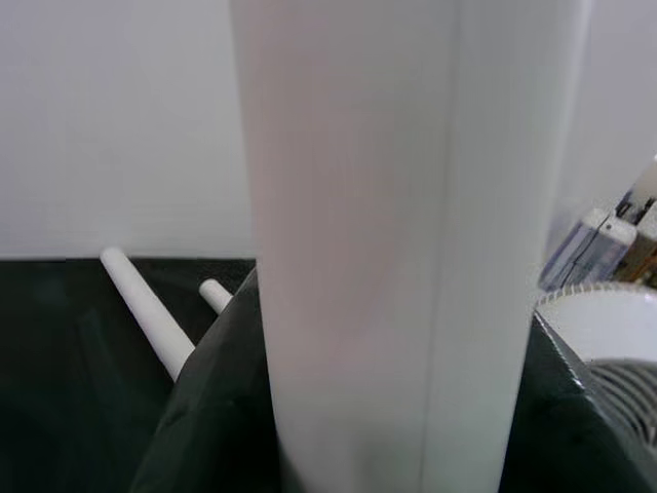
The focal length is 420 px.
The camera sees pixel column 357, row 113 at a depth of 5.6 cm.
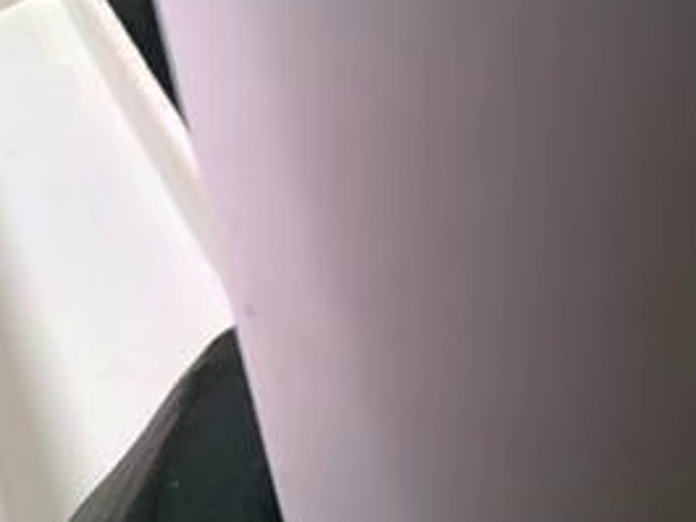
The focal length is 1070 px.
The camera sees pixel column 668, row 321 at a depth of 5.2 cm.
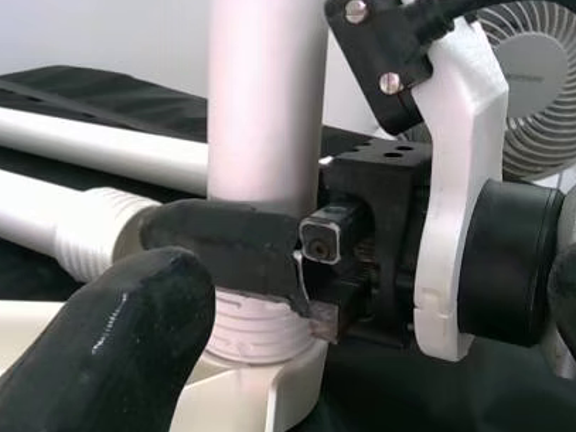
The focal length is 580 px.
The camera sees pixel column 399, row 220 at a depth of 15.7 cm.
